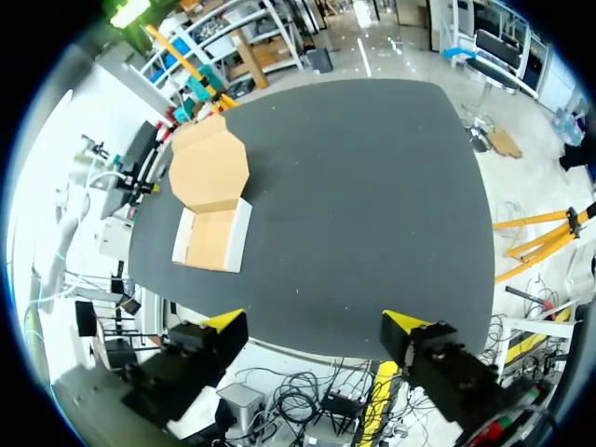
Input: What distance is there between the spot at (161, 167) and the spot at (187, 209) (centimetres)? Round it. Digits only.
Output: 46
Input: What distance is there between the spot at (311, 88) and the spot at (261, 392) (centimetres)? Round it. Digits only.
Output: 149
Input: What distance is there between the spot at (372, 329) and the spot at (256, 91) (centimetres)? Round it. Digits only.
Output: 279
Input: Which lies at a shorter distance from the camera: the spot at (261, 392) or the spot at (256, 91)?
Output: spot at (261, 392)
Input: Estimate how far from the lens the spot at (161, 167) is. [centimetres] Round it. Digits only.
Output: 63
Input: Depth reading at the spot at (311, 88) (centimetres)? Round it. Digits only.
Output: 47
Input: For this image, determine the depth of the spot at (187, 209). [centimetres] Round it. Digits only.
Output: 43
Input: does the camera sit more than 70 centimeters from the spot at (372, 329)
(Y/N)
Output: N.
